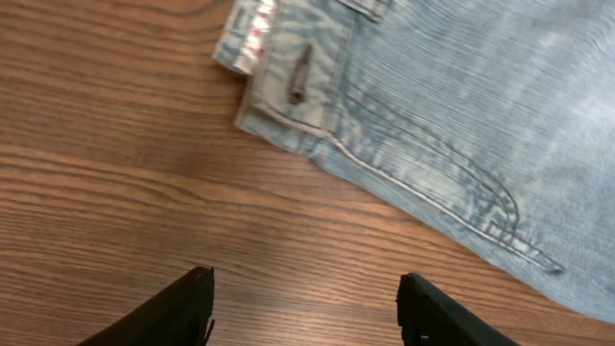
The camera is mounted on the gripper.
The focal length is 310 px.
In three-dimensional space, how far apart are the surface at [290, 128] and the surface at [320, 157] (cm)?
2.6 centimeters.

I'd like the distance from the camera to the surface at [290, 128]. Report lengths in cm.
16.6 centimeters.

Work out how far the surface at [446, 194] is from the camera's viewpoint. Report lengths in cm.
18.0 centimeters.

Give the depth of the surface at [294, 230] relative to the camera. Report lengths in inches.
8.2 inches.

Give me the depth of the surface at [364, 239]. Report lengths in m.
0.215 meters.

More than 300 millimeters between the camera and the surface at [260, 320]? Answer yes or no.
No.

